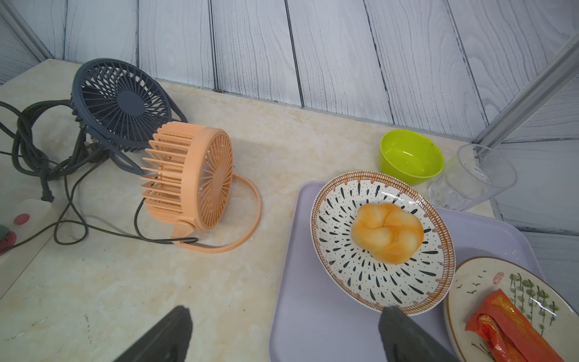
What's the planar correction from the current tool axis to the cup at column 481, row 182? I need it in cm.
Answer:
27.0 centimetres right and 2.6 centimetres down
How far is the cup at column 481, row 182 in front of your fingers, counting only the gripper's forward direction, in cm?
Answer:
20.0 centimetres
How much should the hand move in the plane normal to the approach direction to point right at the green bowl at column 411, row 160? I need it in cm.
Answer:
24.4 centimetres right and 3.8 centimetres down
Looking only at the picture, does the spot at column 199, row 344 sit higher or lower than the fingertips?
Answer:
lower
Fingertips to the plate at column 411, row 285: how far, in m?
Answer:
0.248 metres
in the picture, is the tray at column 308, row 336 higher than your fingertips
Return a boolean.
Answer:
false
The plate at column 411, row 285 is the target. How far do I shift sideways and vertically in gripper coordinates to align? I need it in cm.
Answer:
16.4 centimetres right and 13.5 centimetres down
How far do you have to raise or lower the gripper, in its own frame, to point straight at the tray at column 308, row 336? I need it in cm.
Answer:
16.8 centimetres down
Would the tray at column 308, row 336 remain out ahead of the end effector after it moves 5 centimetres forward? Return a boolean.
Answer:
true
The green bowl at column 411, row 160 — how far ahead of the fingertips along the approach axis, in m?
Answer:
0.328 metres
